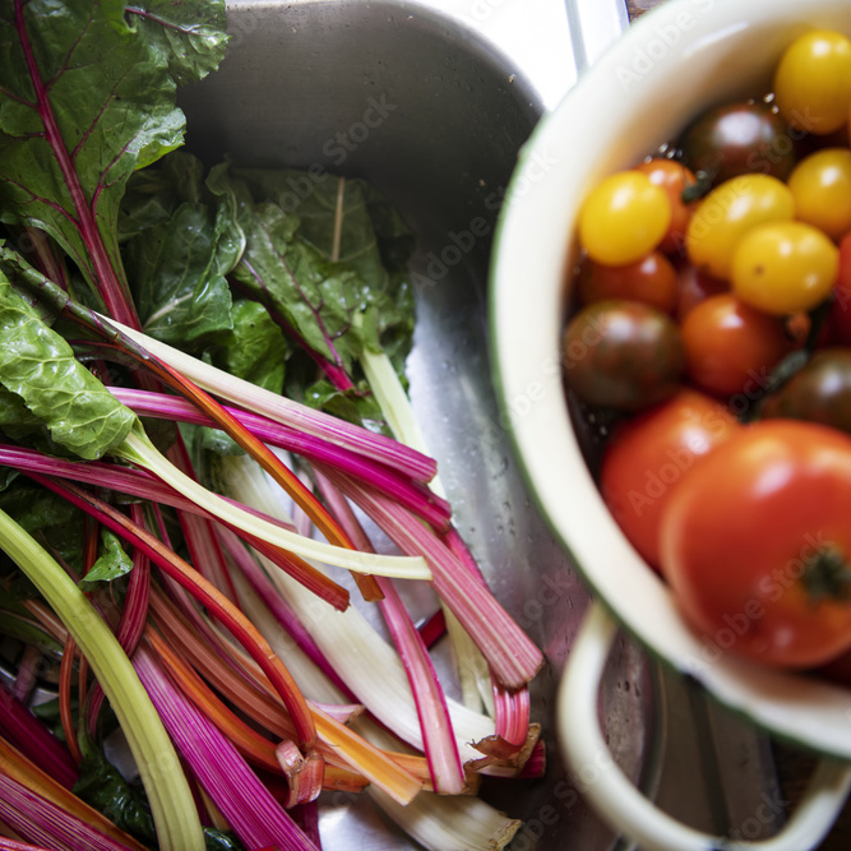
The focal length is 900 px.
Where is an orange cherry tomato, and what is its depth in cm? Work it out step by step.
Position in the image: (732, 347)
Edges: (694, 308), (766, 384)
Span in pixels = √((766 - 694)² + (384 - 308)²) = 105 px
Actual span ≈ 3.2 cm
Distance from the camera = focal length · actual span / span in pixels = 900 · 3.2 / 105 = 27.4 cm
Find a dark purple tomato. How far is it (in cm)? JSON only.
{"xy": [840, 396], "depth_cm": 25.7}
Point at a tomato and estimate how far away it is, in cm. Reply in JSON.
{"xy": [786, 545], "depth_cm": 23.7}
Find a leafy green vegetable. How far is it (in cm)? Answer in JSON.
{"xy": [8, 324], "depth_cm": 35.6}
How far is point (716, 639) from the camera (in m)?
0.26
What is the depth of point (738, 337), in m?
0.27
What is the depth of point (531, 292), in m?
0.28
